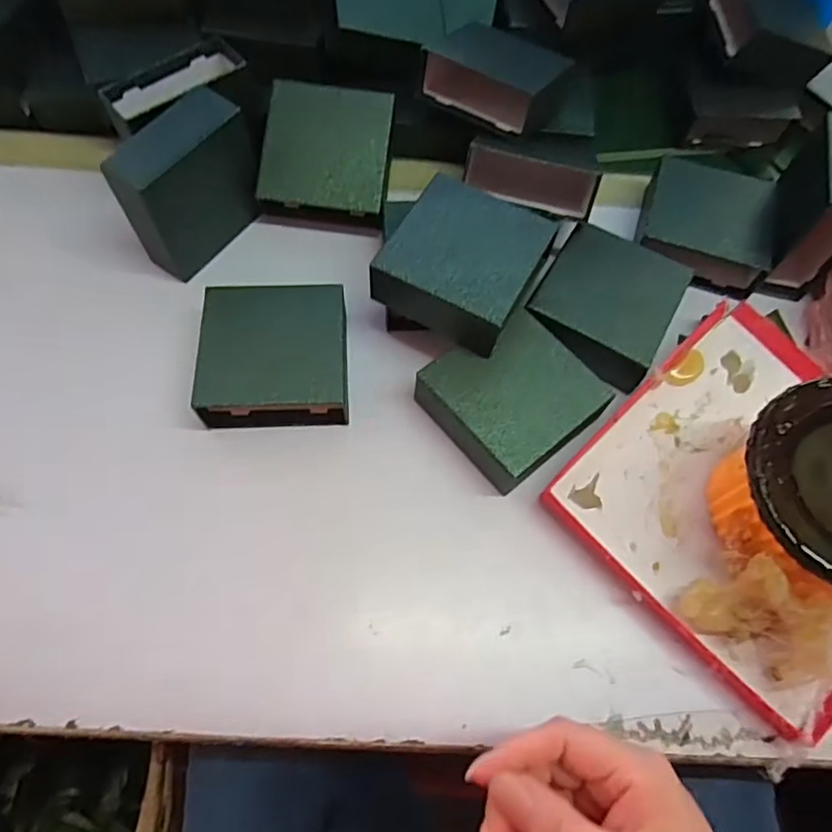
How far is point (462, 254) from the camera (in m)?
0.365
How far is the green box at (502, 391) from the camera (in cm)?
38.7
